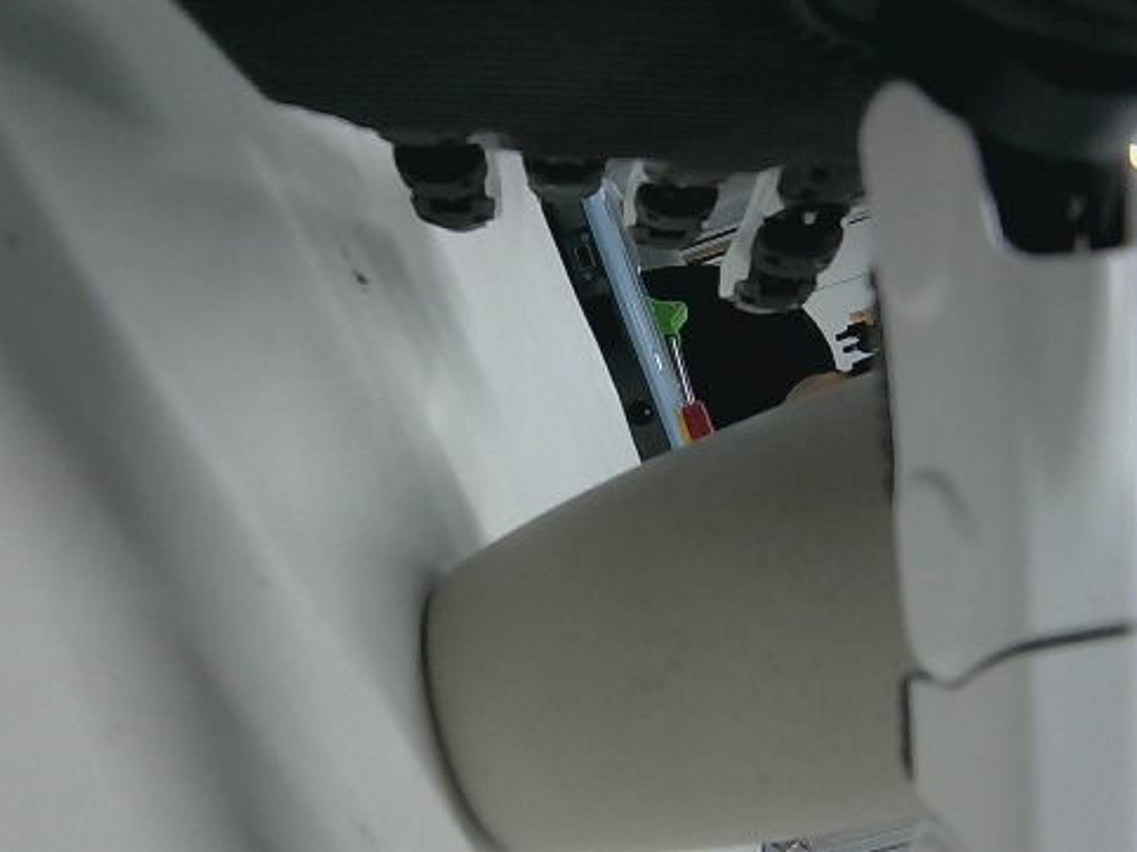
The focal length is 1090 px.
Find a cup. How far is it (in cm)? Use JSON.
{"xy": [679, 660], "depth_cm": 16.6}
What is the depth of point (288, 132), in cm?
21.1
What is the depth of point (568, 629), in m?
0.17
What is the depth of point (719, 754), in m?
0.17
